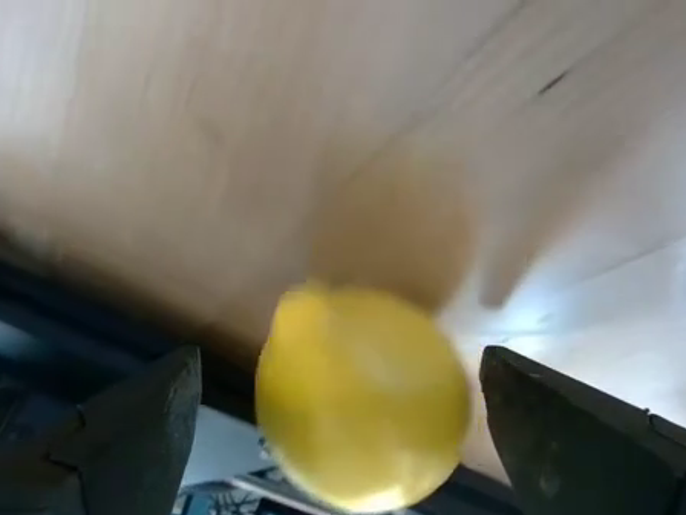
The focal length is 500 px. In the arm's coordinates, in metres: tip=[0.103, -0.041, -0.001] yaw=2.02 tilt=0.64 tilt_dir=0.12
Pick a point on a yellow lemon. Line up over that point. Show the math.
Yellow lemon: pixel (363, 400)
Going straight down, the gripper lands at: (332, 367)
Error right in the image: about 0.007 m
Error up in the image: about 0.012 m (measured in the arm's xy plane; from this camera angle, the point appears below the landing spot)
Image right, in the arm's axes = (cos(yaw), sin(yaw)) = (cos(2.02), sin(2.02)) = (-0.434, 0.901)
Image up, in the arm's axes = (-sin(yaw), cos(yaw)) = (-0.901, -0.434)
Move = error right * image right + error up * image up = 0.007 * (-0.434, 0.901) + 0.012 * (-0.901, -0.434) = (-0.014, 0.001) m
Target = tip + move = (0.103, -0.041) + (-0.014, 0.001) = (0.089, -0.040) m
Length of the move = sqrt((-0.014)^2 + 0.001^2) = 0.014 m
Lined up to begin with (within 0.02 m)? 0.014 < 0.02, so yes
